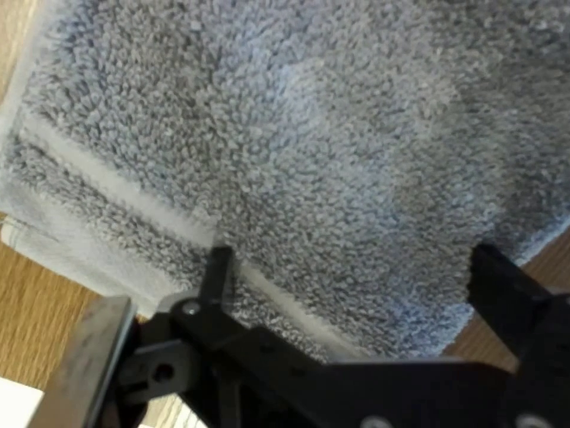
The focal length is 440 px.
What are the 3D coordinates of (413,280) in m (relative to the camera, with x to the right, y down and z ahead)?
(0.050, 0.026, 0.168)

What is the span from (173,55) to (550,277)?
160 millimetres

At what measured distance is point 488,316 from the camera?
0.482ft

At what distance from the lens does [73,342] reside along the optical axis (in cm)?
9.9

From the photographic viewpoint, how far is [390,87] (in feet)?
0.478

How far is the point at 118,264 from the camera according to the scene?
16.2cm

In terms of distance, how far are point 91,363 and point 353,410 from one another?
0.055 metres

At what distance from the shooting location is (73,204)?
0.154m

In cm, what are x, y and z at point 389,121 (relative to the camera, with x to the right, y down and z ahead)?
(3.6, -3.2, 15.0)

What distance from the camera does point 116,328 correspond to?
102 millimetres

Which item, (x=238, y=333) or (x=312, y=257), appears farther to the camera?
(x=312, y=257)

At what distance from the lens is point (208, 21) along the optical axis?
0.136m

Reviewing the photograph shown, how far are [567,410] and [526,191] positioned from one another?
0.332 feet

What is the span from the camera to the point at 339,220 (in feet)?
0.521

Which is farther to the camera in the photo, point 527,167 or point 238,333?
point 527,167

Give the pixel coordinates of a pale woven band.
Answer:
(118,189)

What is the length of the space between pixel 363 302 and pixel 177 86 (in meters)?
0.105
